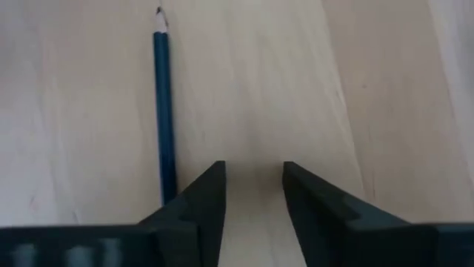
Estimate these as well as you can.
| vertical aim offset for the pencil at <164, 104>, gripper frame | Up: 0.029 m. |
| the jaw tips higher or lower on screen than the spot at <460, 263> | Higher. |
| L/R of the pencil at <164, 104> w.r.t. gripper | Left. |
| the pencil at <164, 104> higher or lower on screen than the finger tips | Higher. |
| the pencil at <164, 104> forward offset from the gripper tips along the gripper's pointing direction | 0.012 m. |
